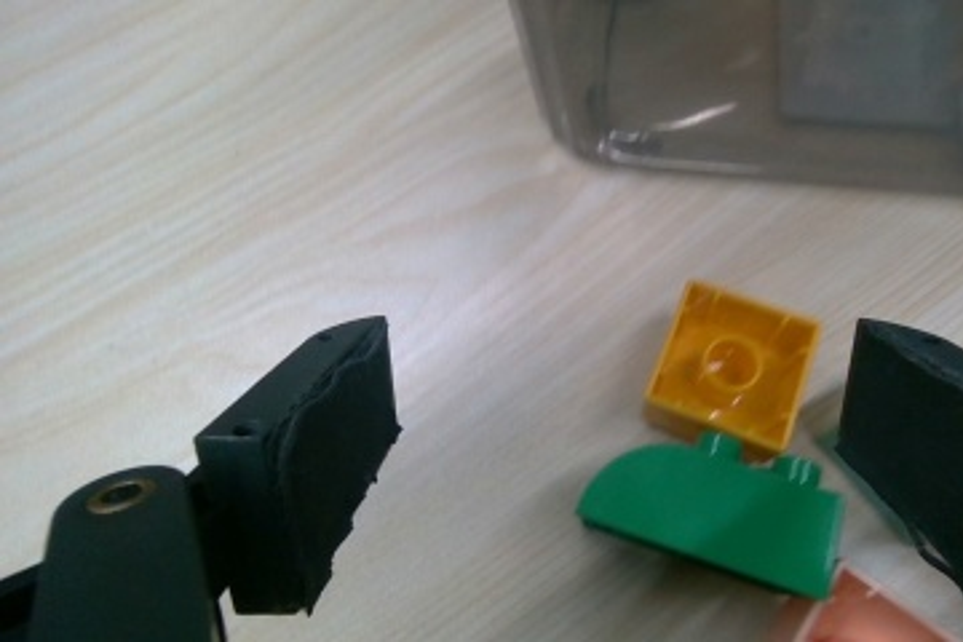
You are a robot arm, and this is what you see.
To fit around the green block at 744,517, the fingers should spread 25 millimetres.
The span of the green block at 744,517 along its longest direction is 44 millimetres.
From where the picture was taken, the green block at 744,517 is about 109 millimetres away.
